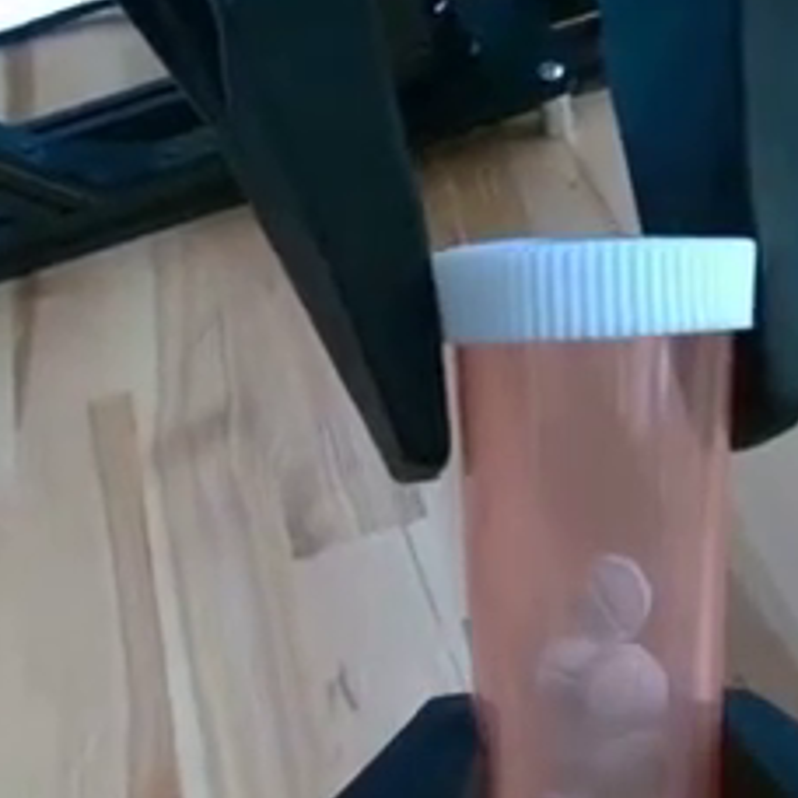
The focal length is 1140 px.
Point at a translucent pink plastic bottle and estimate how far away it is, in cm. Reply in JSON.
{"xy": [593, 323], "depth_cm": 8.5}
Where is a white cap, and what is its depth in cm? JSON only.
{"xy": [530, 288], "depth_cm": 8.5}
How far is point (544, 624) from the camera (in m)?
0.092
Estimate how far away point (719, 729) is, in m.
0.097
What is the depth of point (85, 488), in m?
0.382
